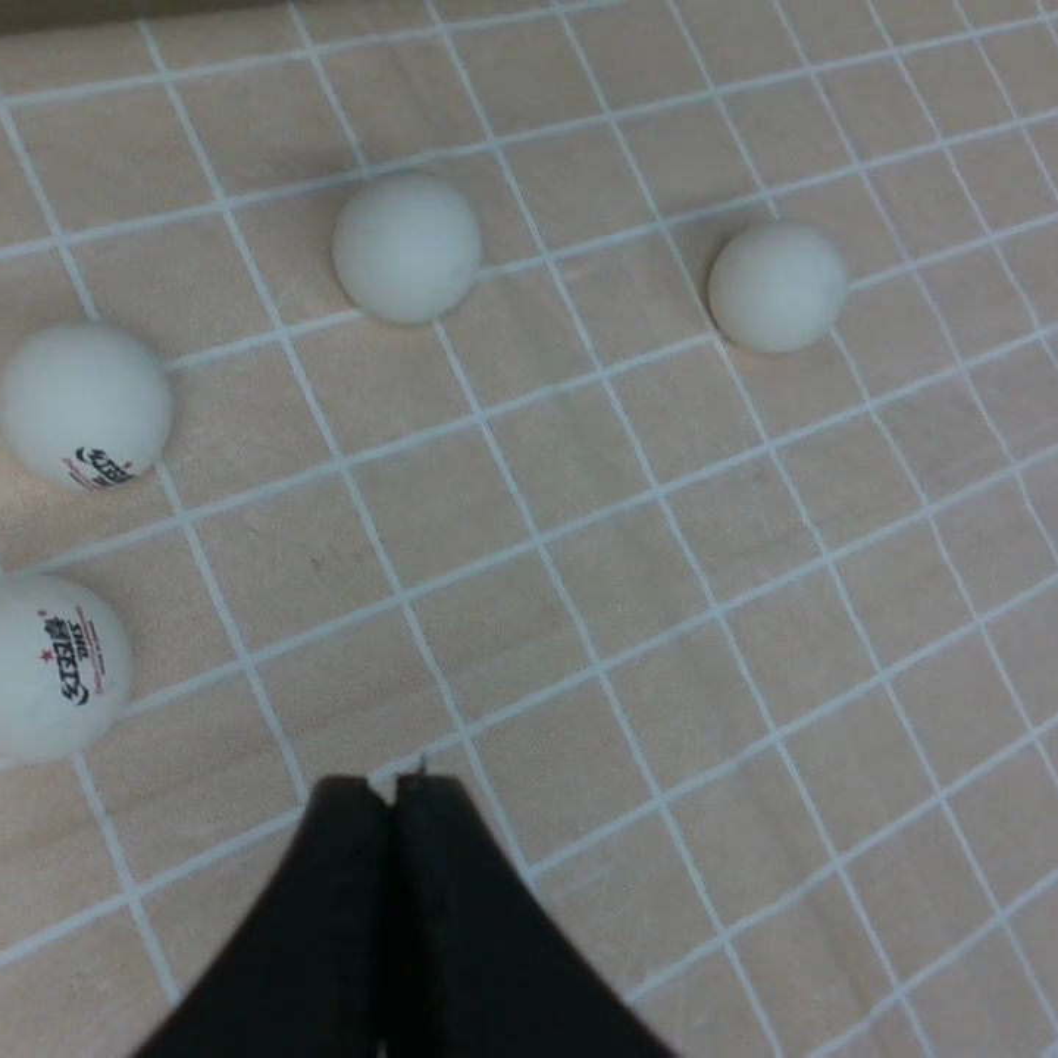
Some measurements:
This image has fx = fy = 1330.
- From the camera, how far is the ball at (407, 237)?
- 35 cm
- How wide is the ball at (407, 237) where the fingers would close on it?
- 4 cm
